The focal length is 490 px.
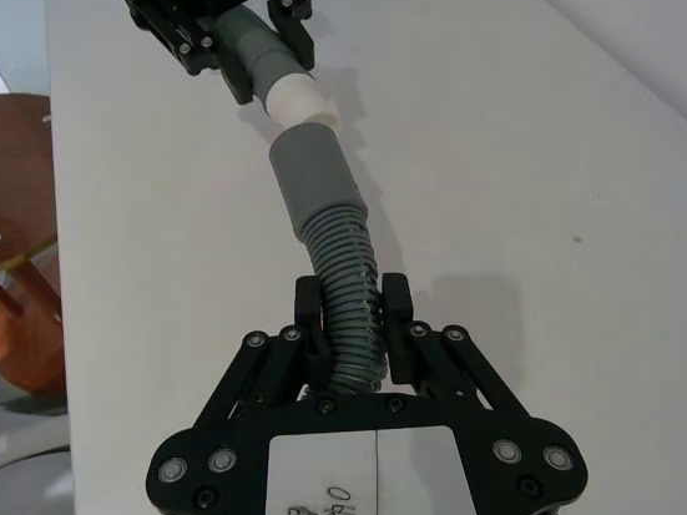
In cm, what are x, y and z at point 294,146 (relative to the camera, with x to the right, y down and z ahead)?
(-1.9, -4.3, 18.6)

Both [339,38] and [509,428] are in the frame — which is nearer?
[509,428]

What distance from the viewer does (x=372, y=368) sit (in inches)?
6.16

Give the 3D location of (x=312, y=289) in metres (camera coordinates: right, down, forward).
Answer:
(-0.010, 0.011, 0.165)

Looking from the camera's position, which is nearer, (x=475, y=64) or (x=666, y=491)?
(x=666, y=491)

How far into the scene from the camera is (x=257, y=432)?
11.3 cm

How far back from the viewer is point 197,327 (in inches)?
11.68

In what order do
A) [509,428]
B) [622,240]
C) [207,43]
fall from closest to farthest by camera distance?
[509,428]
[207,43]
[622,240]

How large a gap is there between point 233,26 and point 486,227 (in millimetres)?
195

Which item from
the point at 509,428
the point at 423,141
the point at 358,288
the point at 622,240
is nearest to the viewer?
the point at 509,428

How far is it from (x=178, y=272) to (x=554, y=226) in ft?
0.80

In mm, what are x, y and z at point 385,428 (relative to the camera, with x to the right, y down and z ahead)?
(10, 38, 112)

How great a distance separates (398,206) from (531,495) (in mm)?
249

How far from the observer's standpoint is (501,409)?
0.13 metres

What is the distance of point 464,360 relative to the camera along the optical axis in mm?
144

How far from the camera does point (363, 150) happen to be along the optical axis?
36.3 cm

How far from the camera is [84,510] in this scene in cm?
24.4

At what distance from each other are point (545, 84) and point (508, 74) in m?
0.03

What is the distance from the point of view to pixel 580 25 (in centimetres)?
43.2

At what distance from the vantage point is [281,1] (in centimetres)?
22.0

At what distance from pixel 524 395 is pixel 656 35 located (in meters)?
0.31

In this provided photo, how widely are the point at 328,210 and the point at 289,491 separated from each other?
0.329 feet
